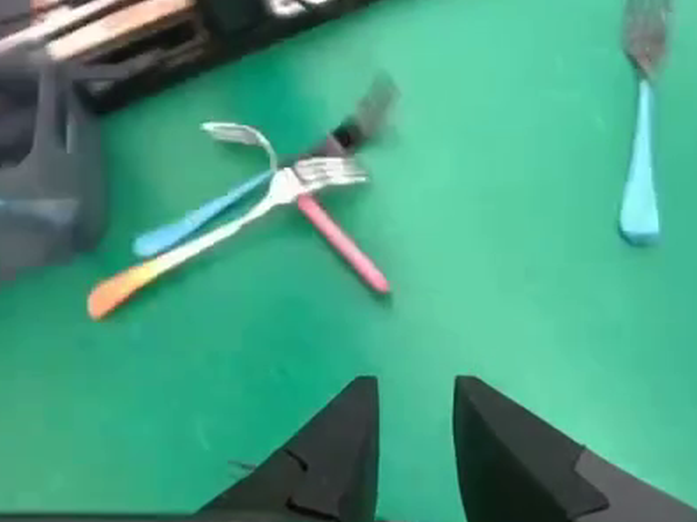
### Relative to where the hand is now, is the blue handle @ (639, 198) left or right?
right

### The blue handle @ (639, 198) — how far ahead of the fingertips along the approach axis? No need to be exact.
0.24 m

